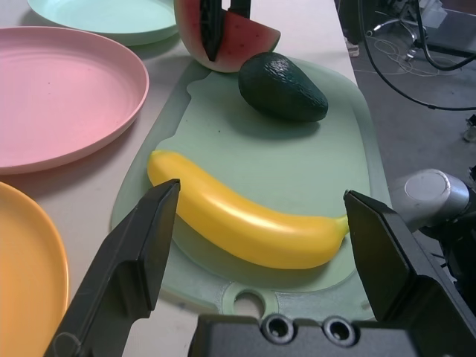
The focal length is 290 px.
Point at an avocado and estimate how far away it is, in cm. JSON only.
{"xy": [275, 85], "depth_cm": 26.9}
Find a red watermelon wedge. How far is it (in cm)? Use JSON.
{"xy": [247, 37], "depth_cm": 29.9}
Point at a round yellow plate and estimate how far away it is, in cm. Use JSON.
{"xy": [33, 264], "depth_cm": 16.5}
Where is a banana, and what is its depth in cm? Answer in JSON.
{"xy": [270, 238], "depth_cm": 17.7}
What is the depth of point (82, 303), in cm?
6.7
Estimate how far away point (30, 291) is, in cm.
15.7
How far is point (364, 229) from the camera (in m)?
0.106
